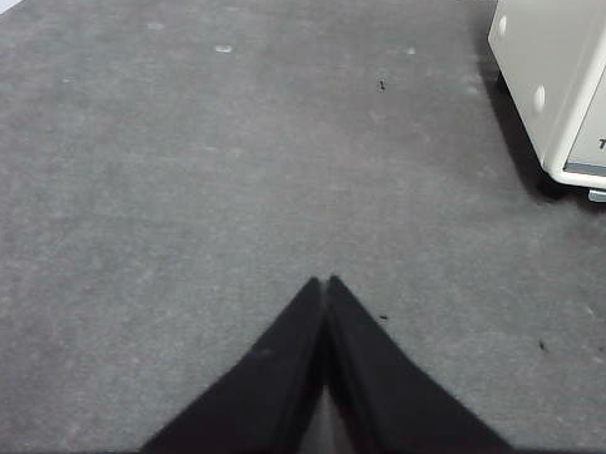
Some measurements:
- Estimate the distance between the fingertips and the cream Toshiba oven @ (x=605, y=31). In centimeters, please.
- approx. 23.3 centimeters
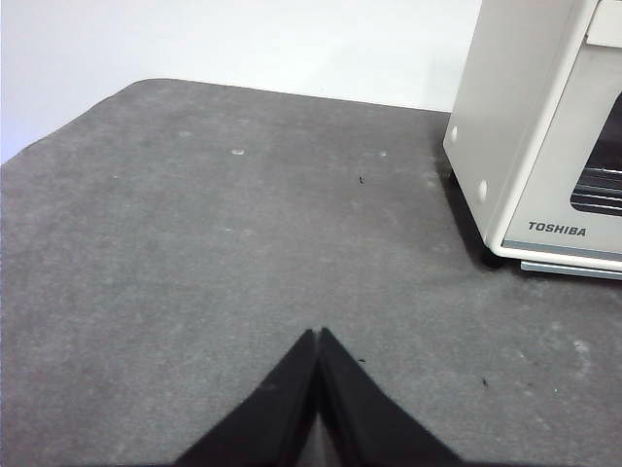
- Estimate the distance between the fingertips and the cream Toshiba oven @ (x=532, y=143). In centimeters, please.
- approx. 23.3 centimeters
